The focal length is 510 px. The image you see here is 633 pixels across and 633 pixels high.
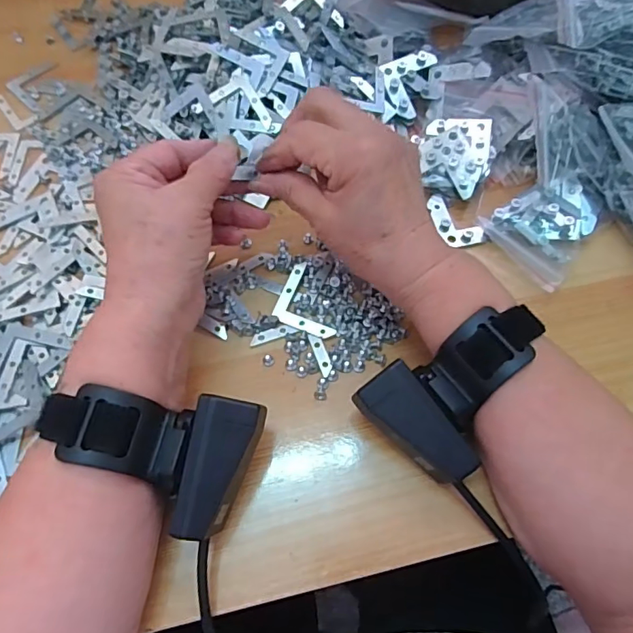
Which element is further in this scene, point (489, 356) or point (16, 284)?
point (16, 284)

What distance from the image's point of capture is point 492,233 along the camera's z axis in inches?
13.55

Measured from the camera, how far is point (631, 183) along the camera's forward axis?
0.344 m

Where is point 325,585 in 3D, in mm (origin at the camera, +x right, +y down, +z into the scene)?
(5, 143, 257)

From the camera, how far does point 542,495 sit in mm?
229

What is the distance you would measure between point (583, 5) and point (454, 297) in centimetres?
23.3

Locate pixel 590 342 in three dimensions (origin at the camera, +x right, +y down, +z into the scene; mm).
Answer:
(177, 18, 314)

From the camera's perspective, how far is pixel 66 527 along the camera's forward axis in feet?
0.706

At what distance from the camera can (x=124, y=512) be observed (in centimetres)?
23.0

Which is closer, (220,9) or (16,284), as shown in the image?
(16,284)

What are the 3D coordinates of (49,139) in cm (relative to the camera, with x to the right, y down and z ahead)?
(-19.7, -12.9, 40.2)

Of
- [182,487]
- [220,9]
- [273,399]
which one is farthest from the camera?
[220,9]

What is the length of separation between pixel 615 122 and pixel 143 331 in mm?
329

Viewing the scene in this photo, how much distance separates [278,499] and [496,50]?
37.0cm

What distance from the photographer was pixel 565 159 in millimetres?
346

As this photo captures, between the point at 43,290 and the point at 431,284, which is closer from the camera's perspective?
the point at 431,284

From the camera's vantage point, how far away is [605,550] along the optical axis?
214 mm

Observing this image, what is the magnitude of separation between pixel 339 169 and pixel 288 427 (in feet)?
0.476

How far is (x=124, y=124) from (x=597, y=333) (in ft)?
1.212

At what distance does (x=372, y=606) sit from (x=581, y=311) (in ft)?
1.167

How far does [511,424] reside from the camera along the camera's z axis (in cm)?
24.0

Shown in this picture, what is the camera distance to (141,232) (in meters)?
0.253

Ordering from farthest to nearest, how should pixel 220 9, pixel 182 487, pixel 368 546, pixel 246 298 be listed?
pixel 220 9
pixel 246 298
pixel 368 546
pixel 182 487
